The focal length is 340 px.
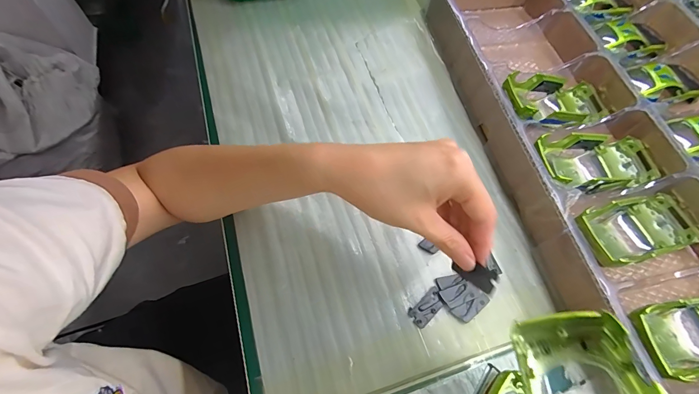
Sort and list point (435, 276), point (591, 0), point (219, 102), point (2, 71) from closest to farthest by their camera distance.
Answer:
point (435, 276)
point (219, 102)
point (591, 0)
point (2, 71)

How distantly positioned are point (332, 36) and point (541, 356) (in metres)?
0.419

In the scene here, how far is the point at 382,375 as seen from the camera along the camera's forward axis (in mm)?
266

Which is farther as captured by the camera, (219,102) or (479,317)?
(219,102)

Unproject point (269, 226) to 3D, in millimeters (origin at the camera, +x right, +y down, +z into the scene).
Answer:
(-76, 28, 316)

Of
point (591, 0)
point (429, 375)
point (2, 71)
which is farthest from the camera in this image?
point (2, 71)

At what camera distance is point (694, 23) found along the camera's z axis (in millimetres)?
420

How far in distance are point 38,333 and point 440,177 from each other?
9.33 inches

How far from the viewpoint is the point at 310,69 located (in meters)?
0.420

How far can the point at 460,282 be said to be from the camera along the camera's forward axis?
0.971 ft

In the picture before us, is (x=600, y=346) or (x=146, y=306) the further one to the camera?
(x=146, y=306)

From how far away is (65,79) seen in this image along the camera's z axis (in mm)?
1042

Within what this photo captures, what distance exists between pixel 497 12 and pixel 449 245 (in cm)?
43.7

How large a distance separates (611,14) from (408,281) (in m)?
0.476

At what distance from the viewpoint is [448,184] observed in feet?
0.648

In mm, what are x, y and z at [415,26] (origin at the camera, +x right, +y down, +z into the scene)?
(92, -239, 469)

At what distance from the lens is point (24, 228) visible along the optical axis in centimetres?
18.2

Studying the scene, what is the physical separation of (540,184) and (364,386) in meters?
0.228

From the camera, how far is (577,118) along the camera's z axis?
1.185 ft

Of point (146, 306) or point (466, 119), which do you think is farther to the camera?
point (146, 306)

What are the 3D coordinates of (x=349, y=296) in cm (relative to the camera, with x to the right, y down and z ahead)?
(0.0, 8.6, 28.9)

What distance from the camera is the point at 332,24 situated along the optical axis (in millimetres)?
453
